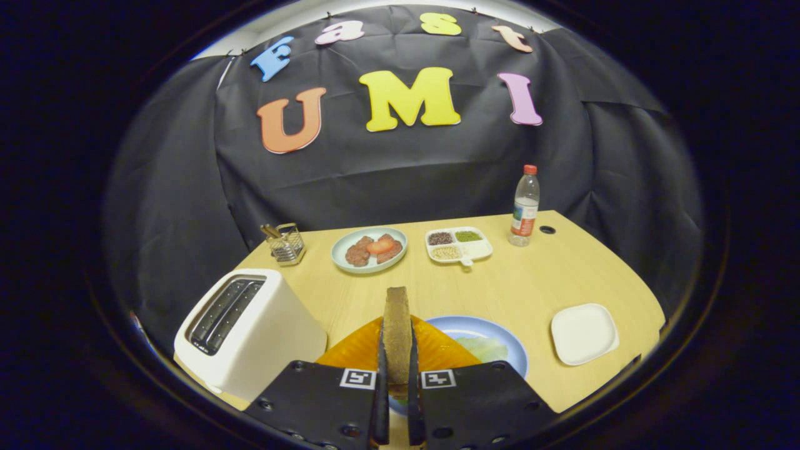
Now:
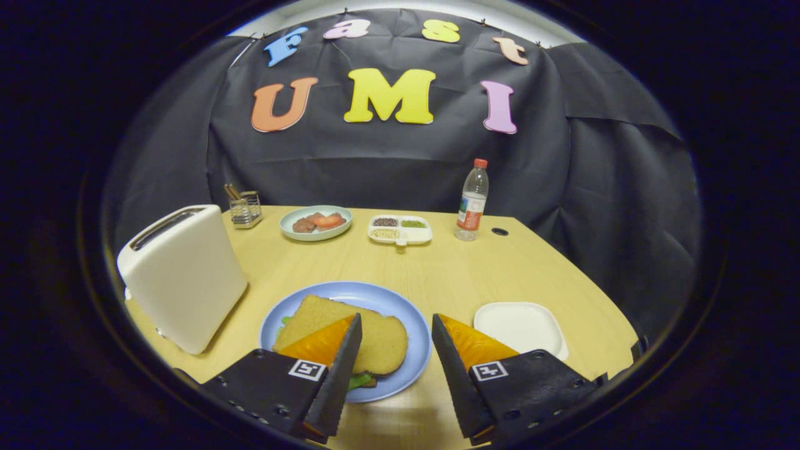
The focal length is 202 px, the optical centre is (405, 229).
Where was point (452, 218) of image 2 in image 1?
[502, 223]
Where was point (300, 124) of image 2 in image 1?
[319, 140]
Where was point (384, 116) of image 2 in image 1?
[409, 121]
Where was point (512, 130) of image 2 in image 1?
[539, 121]
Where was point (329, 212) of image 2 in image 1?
[378, 235]
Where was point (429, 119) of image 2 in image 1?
[456, 119]
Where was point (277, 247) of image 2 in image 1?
[338, 284]
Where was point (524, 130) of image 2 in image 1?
[548, 120]
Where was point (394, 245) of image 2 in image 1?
[459, 265]
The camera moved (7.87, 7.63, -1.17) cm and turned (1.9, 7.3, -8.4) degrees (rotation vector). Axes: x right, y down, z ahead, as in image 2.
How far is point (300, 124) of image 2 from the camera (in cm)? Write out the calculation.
Same point in image 1: (319, 140)
Lens distortion: too large to triangulate
Depth ≈ 63.2 cm
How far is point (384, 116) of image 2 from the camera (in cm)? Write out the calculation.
Same point in image 1: (409, 121)
Lens distortion: too large to triangulate
Depth ≈ 67.3 cm
